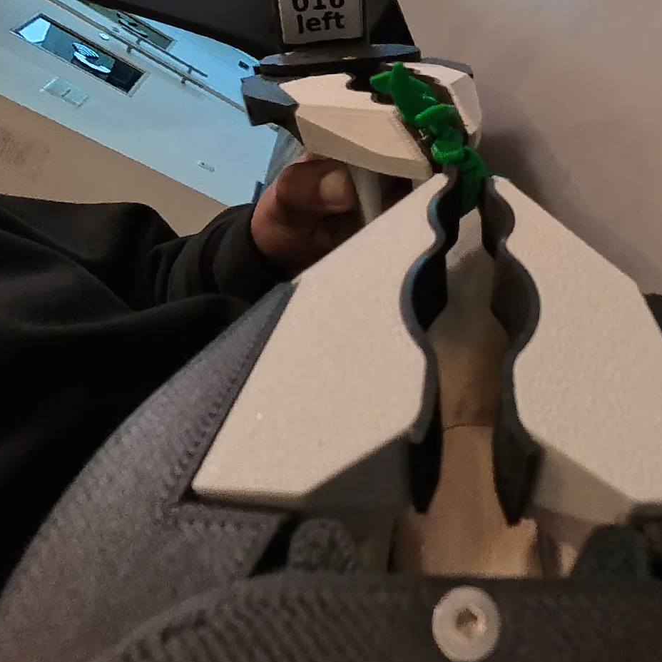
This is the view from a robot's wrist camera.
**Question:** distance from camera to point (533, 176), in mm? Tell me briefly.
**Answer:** 201 mm, roughly.

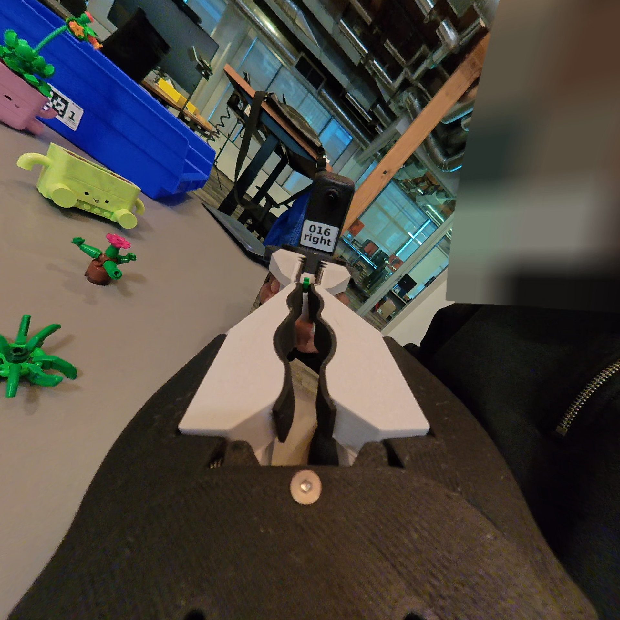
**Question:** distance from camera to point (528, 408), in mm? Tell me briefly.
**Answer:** 200 mm, roughly.

